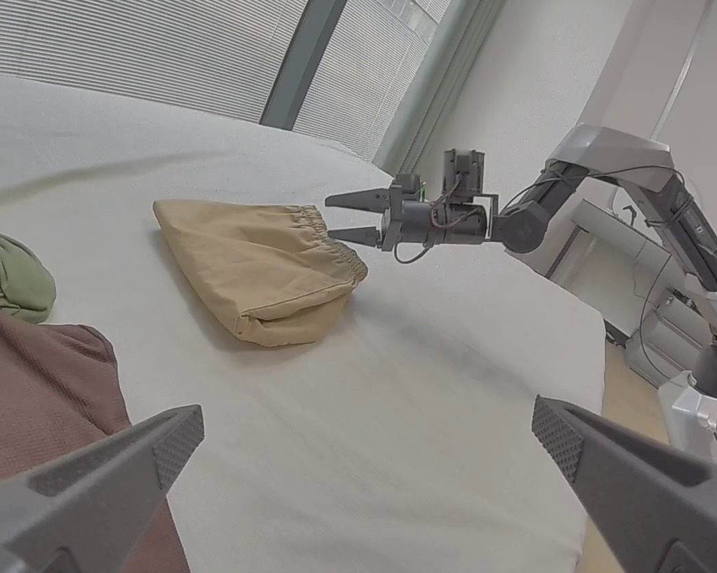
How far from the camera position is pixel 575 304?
1071mm

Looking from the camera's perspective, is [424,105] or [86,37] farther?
[424,105]

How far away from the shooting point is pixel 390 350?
18.52 inches

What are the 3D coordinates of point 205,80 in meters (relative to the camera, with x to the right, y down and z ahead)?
(-0.618, -0.803, 1.181)

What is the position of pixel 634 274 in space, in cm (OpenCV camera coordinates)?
(204.1, -2.6, 220.5)

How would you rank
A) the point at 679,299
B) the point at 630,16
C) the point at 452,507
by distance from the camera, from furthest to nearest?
the point at 679,299, the point at 630,16, the point at 452,507

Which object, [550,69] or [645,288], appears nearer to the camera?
[550,69]

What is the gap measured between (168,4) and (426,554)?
59.41 inches

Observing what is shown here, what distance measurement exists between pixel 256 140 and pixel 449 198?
2.798 ft

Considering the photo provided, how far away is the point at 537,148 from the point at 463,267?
1.441 m

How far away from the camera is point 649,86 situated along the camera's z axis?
1.809m

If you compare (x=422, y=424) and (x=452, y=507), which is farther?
(x=422, y=424)

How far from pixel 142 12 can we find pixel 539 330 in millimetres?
1518

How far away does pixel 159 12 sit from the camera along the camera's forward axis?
883 millimetres

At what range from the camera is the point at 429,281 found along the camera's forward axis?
0.705m

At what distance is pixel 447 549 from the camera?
0.263 m

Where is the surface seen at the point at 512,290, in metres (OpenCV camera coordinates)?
(0.408, 0.018, 0.894)

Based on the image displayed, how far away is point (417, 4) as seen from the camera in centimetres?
150.5

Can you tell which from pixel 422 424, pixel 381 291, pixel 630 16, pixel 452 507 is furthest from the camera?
pixel 630 16

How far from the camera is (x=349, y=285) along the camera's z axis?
1.561 feet

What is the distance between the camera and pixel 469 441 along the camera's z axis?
1.260ft

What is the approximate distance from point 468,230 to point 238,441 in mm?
355

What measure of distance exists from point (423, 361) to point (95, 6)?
1348 millimetres
